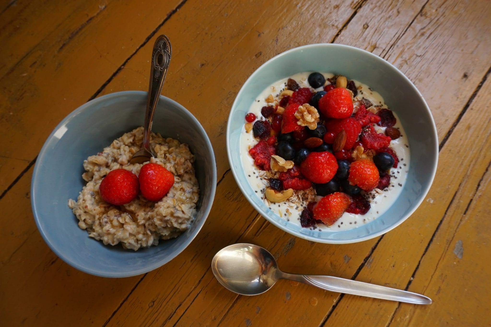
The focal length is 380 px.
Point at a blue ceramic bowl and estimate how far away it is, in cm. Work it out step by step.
Position in the image: (392, 97)
Opposite edges: (253, 73), (431, 181)
Size in pixels = √((431 - 253)² + (181 - 73)²) = 208 px
Physical size ≈ 17.8 cm
Depth = focal length × physical size / size in pixels = 380 × 17.8 / 208 = 32.5 cm
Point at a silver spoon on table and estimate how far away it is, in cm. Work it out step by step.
Position in the image: (266, 272)
Opposite edges: (211, 262), (431, 302)
Size in pixels = √((431 - 211)² + (302 - 262)²) = 224 px
Physical size ≈ 19.5 cm
Depth = focal length × physical size / size in pixels = 380 × 19.5 / 224 = 33.1 cm
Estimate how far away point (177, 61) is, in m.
0.36
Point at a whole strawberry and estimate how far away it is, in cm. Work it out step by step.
Position in the image: (119, 187)
Opposite edges: (100, 194), (137, 180)
Size in pixels = √((137 - 100)² + (194 - 180)²) = 40 px
Physical size ≈ 3.0 cm
Depth = focal length × physical size / size in pixels = 380 × 3.0 / 40 = 28.5 cm
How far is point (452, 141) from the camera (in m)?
0.36
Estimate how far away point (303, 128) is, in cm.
32.3
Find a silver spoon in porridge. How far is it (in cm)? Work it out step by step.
Position in the image: (154, 92)
Opposite edges: (141, 162), (165, 36)
Size in pixels = √((165 - 141)² + (162 - 36)²) = 128 px
Physical size ≈ 9.8 cm
Depth = focal length × physical size / size in pixels = 380 × 9.8 / 128 = 29.1 cm
